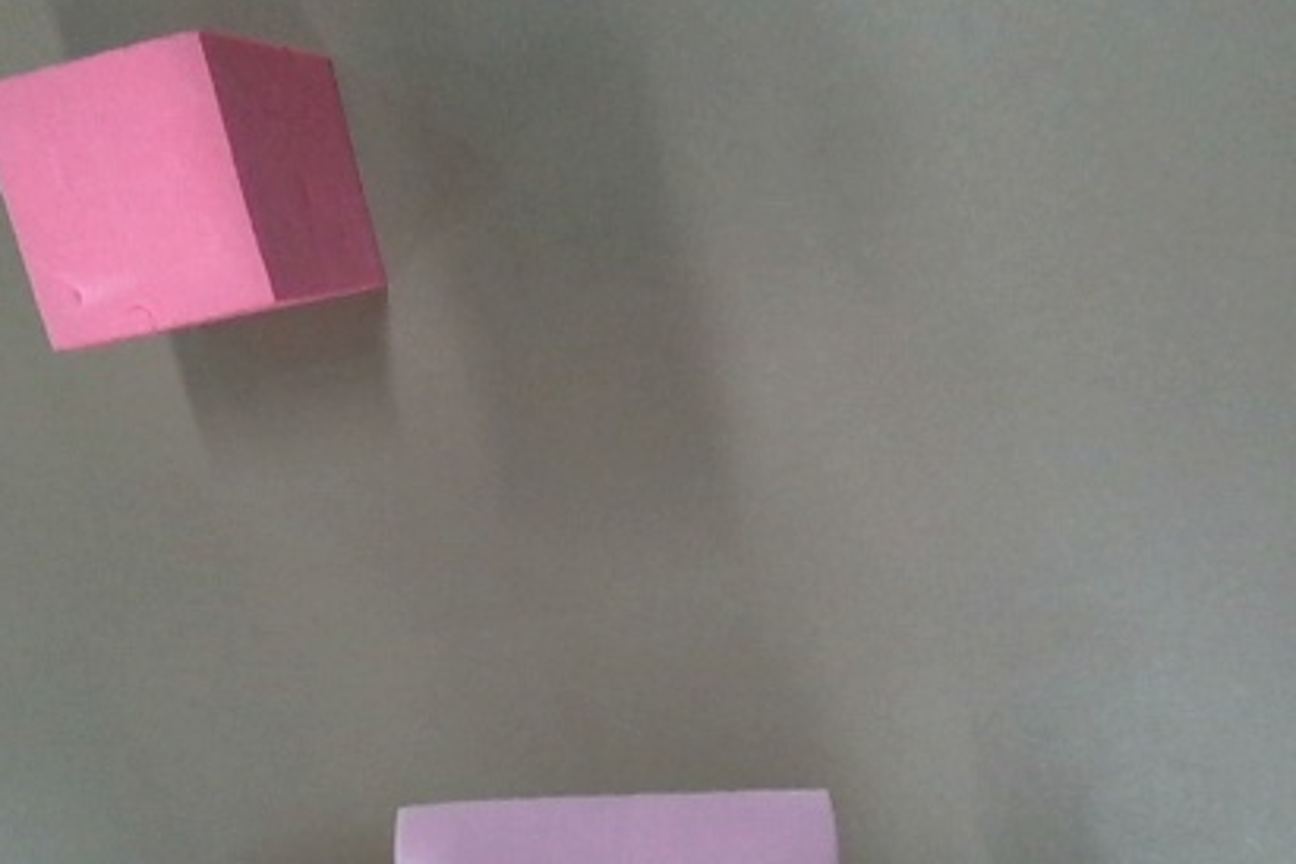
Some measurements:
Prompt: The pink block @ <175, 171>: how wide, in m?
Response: 0.080 metres

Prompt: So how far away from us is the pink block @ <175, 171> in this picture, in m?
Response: 0.266 metres

